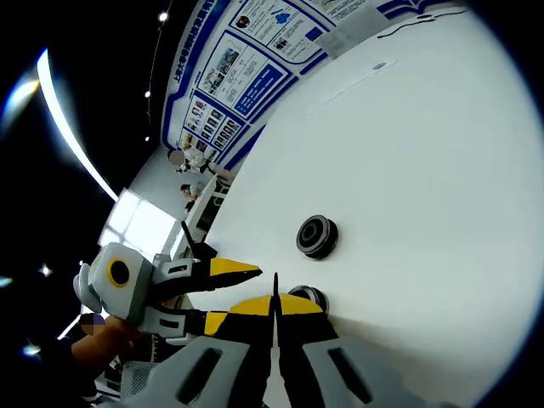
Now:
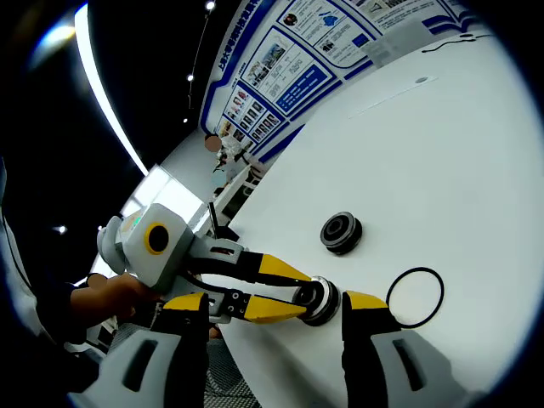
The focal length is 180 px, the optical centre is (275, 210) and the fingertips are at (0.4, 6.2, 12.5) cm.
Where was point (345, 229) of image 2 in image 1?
[320, 233]
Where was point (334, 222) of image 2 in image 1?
[308, 227]
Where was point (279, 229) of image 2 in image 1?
[254, 239]
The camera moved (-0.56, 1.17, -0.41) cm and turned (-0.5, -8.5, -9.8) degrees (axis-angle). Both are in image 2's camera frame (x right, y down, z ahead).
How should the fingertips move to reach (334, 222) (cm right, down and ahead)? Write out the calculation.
Same point in image 1: (308, 227)
Lens distortion: small
Corrected for the turn = (308, 227) rotated by (0.5, 8.5, 9.8) degrees = (333, 234)
Parallax in y = 234 - 222 = 12 px
Pixels from centre = 234 - 210 = 24 px
Depth = (focal length · move down - pixels from centre · move ahead) / parallax = (180 · 1.17 - 24 · (-0.41)) / 12 = (210.6 - (-9.84)) / 12 = 220.44 / 12 = 18.4 cm
Right of the camera ≈ 6.3 cm
Down from the camera ≈ 1.2 cm
Offset = (right, down, depth) - fingertips = (6.3, 1.2, 18.4) - (0.4, 6.2, 12.5) = (5.9, -5.0, 5.9) cm
If I closed now, would that point be between the fingertips? no
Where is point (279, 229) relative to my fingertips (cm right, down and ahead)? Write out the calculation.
Same point in image 1: (254, 239)
Lens distortion: small
Corrected for the turn = (254, 239) rotated by (0.5, 8.5, 9.8) degrees = (276, 235)
Parallax in y = 235 - 229 = 6 px, too small to triangulate
Depth ≈ 32.0 cm
Right of the camera = (x - centre x) · depth / focal length = (279 - 275) · 32.0 / 180 = 0.7 cm
Down from the camera = (y - centre y) · depth / focal length = (229 - 210) · 32.0 / 180 = 3.4 cm
Offset = (right, down, depth) - fingertips = (0.7, 3.4, 32.0) - (0.4, 6.2, 12.5) = (0.3, -2.8, 19.5) cm
If I closed now, would that point be between the fingertips? no
